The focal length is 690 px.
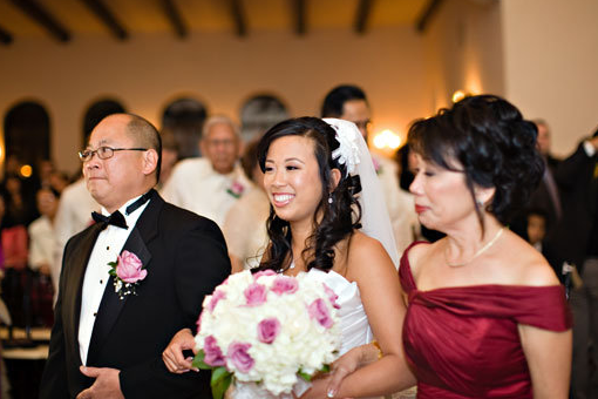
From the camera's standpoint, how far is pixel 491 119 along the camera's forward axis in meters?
1.95

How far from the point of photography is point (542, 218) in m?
5.23

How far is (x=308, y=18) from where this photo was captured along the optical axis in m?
15.1

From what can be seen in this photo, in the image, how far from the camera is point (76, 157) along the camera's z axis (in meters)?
15.9

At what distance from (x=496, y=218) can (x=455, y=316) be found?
306mm

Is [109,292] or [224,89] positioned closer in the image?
[109,292]

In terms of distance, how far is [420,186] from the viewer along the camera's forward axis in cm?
199

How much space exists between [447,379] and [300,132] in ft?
3.39

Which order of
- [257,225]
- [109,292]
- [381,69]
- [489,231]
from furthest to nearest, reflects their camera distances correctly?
[381,69] > [257,225] > [109,292] > [489,231]

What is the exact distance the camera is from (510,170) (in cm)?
195

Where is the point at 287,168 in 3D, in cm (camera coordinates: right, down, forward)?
(-4, -11, 249)

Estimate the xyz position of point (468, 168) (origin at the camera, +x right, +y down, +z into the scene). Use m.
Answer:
(0.47, -0.09, 1.92)

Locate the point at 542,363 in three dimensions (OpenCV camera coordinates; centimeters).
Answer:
(65, 44, 185)

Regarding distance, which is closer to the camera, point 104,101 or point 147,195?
point 147,195

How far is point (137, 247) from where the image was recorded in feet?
8.61

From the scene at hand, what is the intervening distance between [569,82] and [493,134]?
6.44 meters

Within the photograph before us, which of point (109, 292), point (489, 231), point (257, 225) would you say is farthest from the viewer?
point (257, 225)

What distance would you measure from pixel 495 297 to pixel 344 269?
68 centimetres

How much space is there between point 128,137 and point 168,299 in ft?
2.18

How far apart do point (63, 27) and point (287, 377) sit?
15.1 m

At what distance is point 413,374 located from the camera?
221cm

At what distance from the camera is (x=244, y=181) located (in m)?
5.51

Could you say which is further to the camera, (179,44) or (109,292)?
(179,44)
